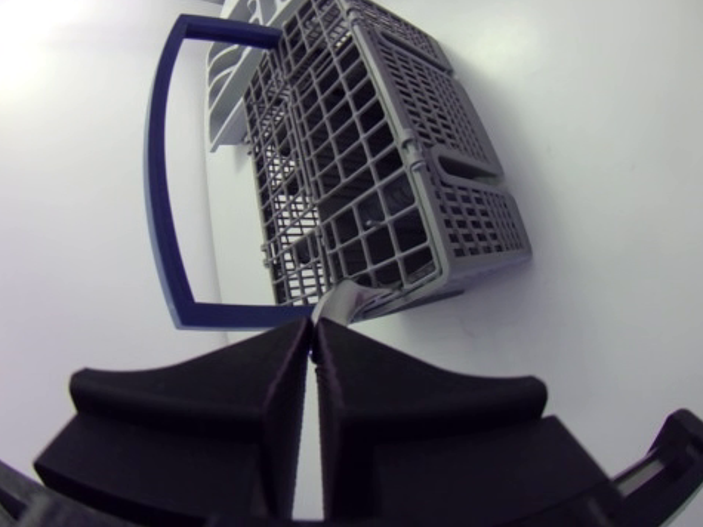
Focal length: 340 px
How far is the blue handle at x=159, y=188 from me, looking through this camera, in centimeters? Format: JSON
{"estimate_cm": 13.3}
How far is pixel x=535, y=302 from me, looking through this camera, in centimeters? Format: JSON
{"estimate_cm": 21.0}
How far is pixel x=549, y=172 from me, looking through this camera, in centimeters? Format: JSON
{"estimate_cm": 19.4}
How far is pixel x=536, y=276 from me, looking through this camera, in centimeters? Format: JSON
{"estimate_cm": 20.8}
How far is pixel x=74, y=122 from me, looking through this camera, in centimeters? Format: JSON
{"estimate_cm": 56.6}
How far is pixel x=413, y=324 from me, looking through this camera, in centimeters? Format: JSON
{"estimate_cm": 29.6}
